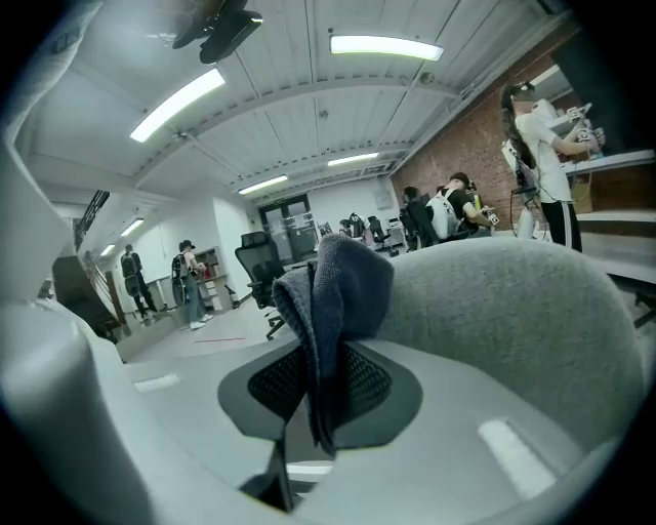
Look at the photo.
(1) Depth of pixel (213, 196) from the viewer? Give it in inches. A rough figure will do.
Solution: 107
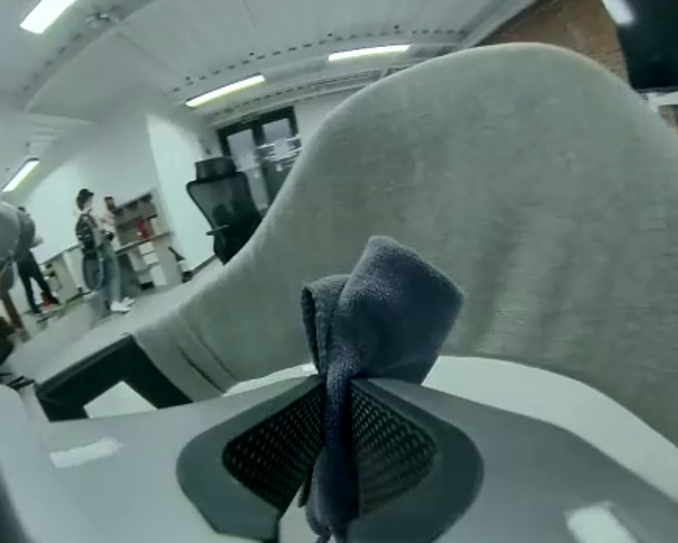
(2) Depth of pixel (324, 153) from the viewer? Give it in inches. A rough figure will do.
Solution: 8
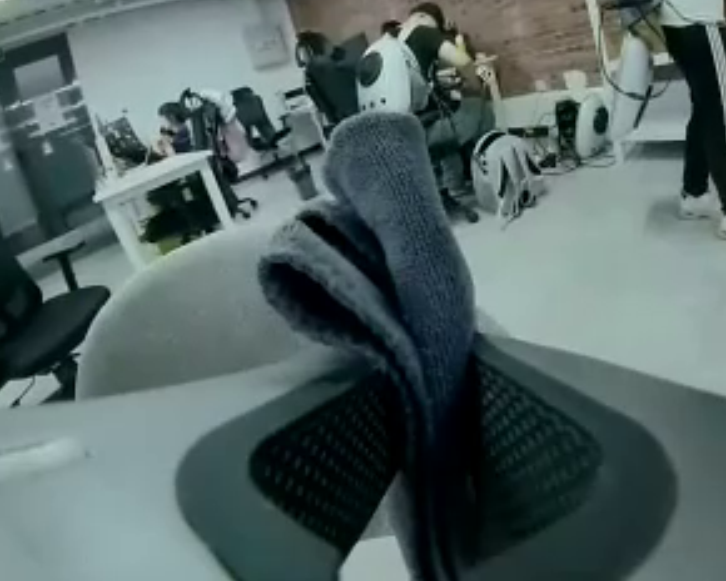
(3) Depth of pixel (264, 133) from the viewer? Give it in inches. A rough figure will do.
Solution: 177
